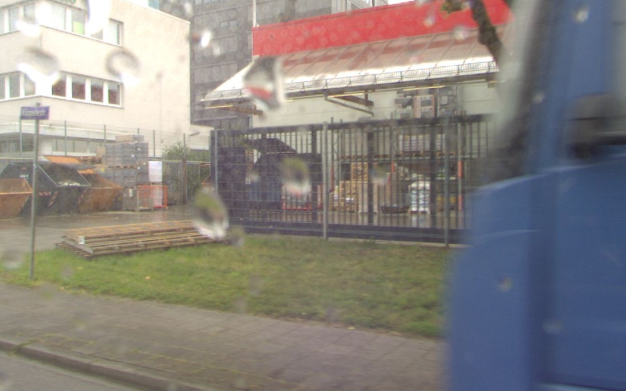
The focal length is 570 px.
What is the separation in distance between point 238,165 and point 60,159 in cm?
1546

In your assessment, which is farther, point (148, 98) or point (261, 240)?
point (148, 98)

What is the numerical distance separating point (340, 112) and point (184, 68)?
16.9 m

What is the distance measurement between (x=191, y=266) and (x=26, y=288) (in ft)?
8.33

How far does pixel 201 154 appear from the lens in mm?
36576

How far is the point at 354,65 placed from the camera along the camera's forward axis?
80.6 ft

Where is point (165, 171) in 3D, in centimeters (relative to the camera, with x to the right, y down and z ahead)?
(-799, -122, 2987)

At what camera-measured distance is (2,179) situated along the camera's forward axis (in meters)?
21.3

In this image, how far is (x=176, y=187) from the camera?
112ft

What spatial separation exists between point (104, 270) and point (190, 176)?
2669cm

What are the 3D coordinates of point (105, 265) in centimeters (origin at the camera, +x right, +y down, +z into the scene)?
(-350, 113, 928)

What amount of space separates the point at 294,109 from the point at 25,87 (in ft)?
50.0

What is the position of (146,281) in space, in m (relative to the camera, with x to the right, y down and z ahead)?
(-2.48, 1.23, 8.25)

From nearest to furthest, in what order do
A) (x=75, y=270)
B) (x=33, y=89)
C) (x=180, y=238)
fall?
1. (x=75, y=270)
2. (x=180, y=238)
3. (x=33, y=89)

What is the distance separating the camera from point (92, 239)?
10663 millimetres

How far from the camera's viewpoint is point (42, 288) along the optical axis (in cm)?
809

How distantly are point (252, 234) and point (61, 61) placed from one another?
2237 centimetres

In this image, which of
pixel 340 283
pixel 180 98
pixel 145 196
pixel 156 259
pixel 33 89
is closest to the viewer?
pixel 340 283

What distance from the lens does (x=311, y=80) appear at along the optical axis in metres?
28.1

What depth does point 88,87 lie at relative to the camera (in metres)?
32.2

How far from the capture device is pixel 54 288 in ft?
26.6

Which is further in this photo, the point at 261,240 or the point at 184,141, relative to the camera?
the point at 184,141
